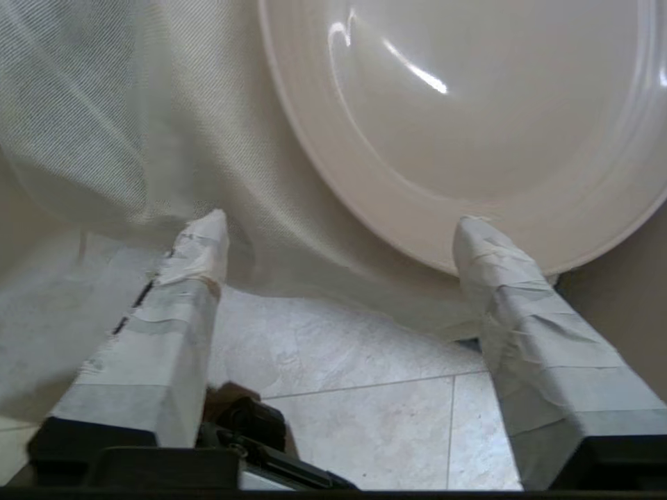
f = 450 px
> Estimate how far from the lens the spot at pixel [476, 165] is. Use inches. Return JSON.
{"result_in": 7.2}
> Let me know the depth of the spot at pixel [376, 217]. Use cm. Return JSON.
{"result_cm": 15.8}
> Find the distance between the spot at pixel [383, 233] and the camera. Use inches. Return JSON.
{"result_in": 6.1}
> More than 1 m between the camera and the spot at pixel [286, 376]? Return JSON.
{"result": false}
